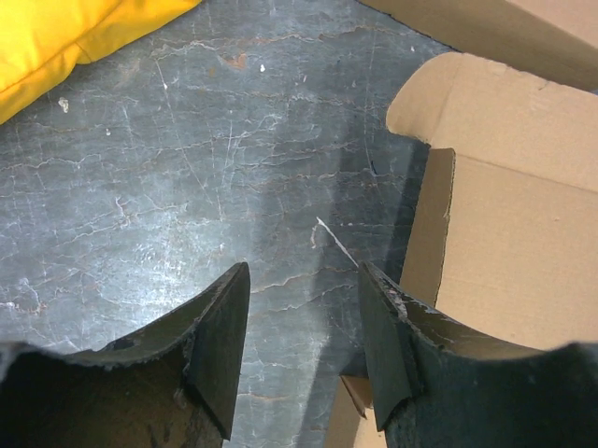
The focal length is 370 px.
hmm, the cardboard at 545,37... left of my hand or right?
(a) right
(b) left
a
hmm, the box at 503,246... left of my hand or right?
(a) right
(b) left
a
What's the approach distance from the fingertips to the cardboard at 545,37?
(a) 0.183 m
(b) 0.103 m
a
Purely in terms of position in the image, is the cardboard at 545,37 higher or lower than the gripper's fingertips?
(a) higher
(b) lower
a
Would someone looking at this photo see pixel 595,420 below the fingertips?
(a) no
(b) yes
b
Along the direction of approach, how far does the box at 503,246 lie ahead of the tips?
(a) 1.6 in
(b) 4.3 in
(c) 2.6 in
c
